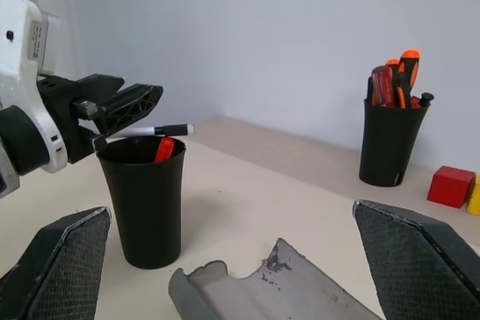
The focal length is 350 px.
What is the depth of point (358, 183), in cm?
49.7
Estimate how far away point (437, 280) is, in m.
0.066
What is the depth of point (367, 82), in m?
0.559
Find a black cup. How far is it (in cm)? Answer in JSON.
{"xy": [127, 155], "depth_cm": 32.7}
